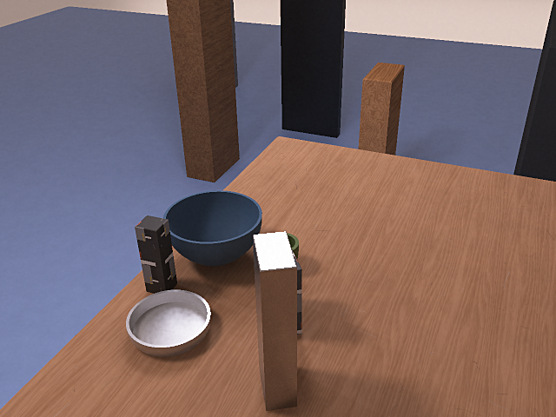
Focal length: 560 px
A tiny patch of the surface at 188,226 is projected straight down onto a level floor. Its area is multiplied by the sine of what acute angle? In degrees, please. 35 deg
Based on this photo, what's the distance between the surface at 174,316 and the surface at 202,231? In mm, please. 160 millimeters
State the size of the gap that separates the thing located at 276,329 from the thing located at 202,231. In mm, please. 148 millimeters
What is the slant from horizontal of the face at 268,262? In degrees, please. 0 deg
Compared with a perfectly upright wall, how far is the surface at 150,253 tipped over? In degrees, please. 0 deg
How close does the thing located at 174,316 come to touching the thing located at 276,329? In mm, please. 73 millimeters
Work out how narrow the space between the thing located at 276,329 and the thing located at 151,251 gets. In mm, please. 166 millimeters
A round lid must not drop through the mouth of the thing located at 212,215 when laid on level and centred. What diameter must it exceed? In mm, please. 121 millimeters
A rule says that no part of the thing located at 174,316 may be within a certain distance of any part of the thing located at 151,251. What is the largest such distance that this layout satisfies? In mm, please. 11 millimeters
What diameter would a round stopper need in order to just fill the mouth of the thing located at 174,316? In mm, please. 87 millimeters
